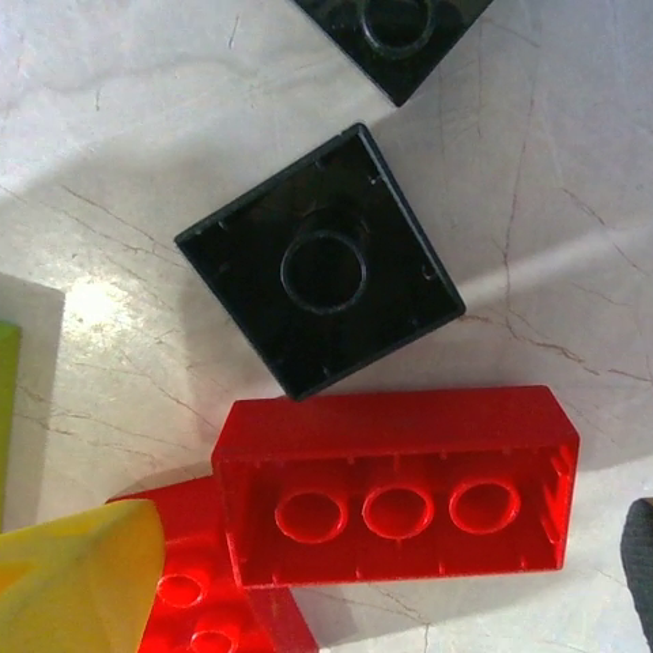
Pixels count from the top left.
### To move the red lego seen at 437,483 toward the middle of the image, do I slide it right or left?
Left.

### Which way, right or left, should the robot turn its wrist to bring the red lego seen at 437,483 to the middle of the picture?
Right.

